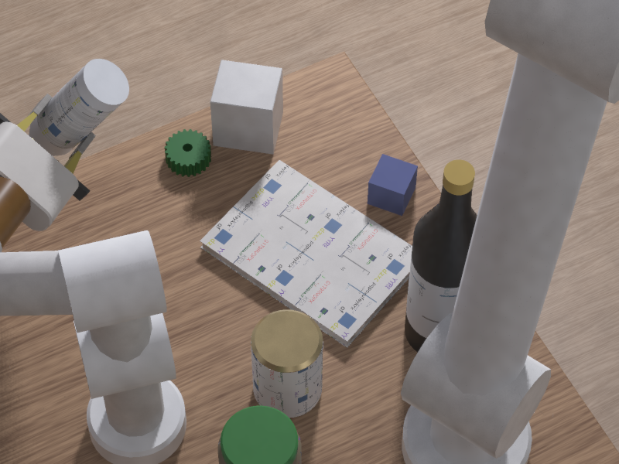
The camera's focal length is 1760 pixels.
Operator: Estimate the distance between the camera and the can seen at (287,362).
Robot: 1.78 m.
Operator: Estimate depth: pixel (251,117).
Robot: 2.01 m.
Operator: Pick the nearer of pixel (601,332) and the box seen at (247,107).
Robot: The box seen at (247,107).
